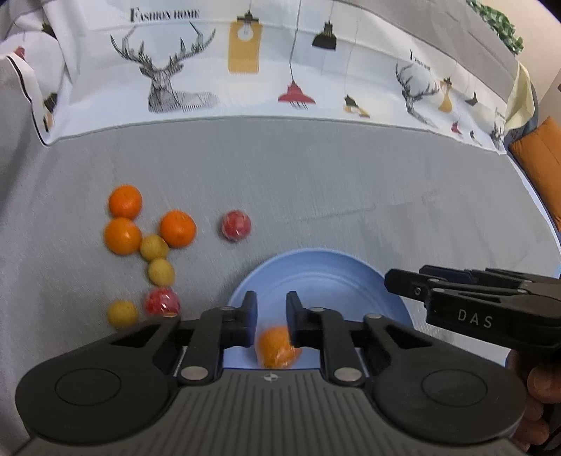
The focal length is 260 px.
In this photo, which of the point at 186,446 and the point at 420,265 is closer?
the point at 186,446

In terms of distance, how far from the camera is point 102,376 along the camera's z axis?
0.050 metres

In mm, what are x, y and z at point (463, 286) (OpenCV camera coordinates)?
(116, 32, 126)

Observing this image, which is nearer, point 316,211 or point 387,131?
point 316,211

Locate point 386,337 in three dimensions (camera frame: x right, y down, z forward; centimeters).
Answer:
(3.8, 3.5, 7.7)

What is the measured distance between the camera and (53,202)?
0.777 ft

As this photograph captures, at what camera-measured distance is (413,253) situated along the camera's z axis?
1.065 feet

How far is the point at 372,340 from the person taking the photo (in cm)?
8.3

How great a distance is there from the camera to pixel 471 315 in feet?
0.330

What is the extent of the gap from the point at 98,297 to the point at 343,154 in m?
0.398

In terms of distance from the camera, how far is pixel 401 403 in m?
0.045

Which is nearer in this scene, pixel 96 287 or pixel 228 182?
pixel 96 287

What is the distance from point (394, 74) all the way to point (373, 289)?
56.2 cm

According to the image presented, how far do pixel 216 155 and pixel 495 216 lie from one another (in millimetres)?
631

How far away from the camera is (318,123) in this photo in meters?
0.442

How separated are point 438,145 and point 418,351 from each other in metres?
0.670

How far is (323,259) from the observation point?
0.878ft

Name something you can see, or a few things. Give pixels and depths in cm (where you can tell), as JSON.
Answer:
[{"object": "white printed cloth", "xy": [245, 70], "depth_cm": 43.2}, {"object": "blue plate", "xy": [326, 270], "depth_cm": 27.0}, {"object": "blurred small orange", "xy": [275, 347], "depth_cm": 19.3}, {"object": "orange cushion", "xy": [540, 158]}]
